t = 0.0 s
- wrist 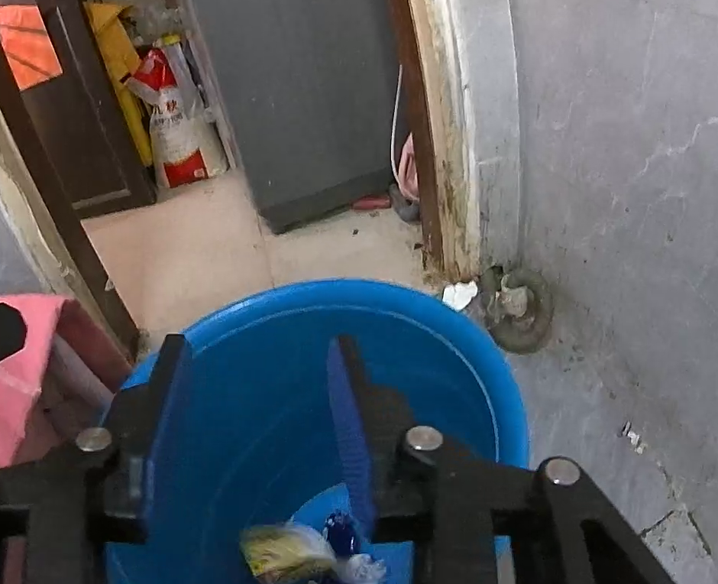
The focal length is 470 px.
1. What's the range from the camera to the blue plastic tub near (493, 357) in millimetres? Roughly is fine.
260 millimeters
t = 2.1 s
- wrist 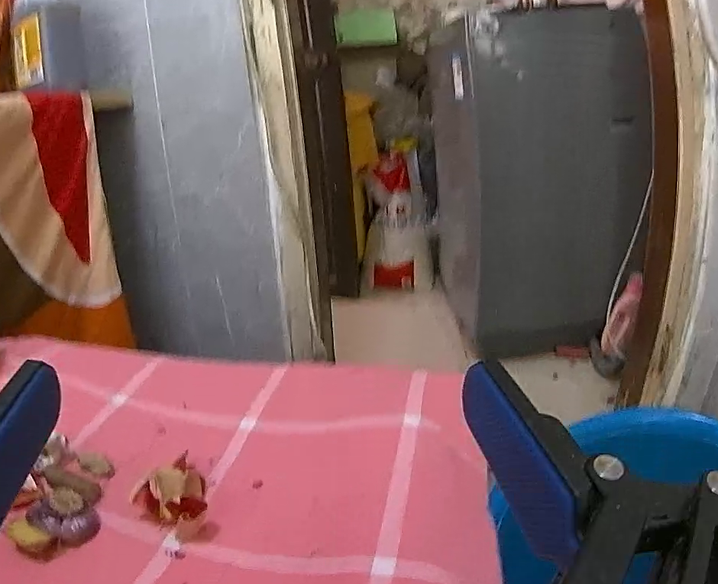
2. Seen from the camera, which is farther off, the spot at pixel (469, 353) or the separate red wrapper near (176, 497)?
the spot at pixel (469, 353)
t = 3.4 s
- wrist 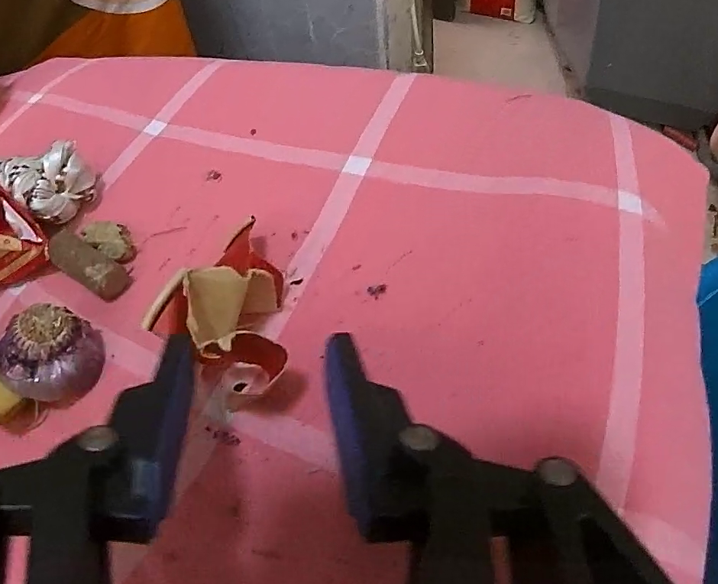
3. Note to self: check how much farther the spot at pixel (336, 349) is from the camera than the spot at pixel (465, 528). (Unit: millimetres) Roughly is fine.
49 millimeters
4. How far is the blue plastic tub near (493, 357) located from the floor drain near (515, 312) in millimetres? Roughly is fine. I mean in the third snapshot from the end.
616 millimeters
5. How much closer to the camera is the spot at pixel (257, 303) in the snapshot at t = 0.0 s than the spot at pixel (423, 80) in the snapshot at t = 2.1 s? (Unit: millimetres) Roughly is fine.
1058 millimeters
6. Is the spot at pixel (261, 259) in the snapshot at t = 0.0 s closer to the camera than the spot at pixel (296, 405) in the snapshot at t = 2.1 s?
no
